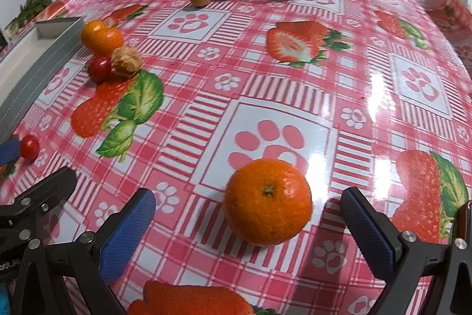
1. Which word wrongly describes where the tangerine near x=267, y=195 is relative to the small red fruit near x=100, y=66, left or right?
left
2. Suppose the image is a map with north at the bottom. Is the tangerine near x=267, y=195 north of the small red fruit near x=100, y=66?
yes
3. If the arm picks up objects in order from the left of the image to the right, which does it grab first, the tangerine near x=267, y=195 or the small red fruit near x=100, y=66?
the small red fruit
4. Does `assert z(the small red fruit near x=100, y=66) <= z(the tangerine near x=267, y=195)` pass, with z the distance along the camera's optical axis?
no
